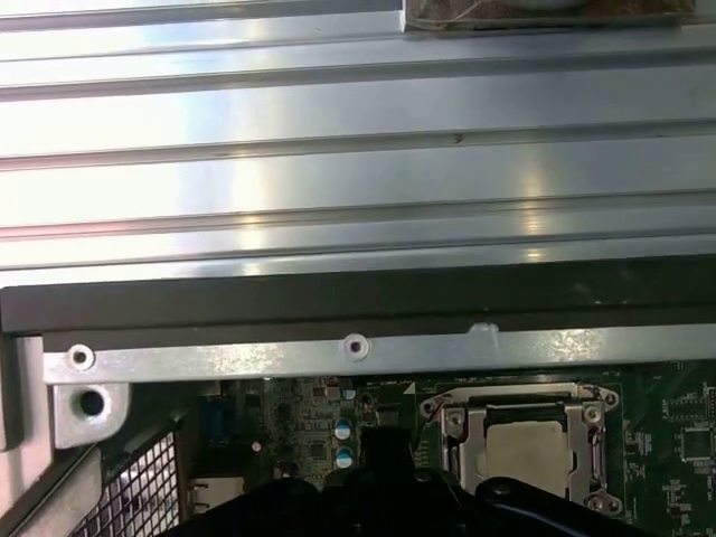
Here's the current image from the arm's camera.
* **the cpu cover @ column 448, row 431 camera distance:** 22.5 centimetres.
* **pixel column 90, row 217 camera distance:** 25.8 centimetres.
* **pixel column 392, row 392 camera distance:** 22.9 centimetres.
* **pixel column 29, row 185 camera distance:** 25.6 centimetres.
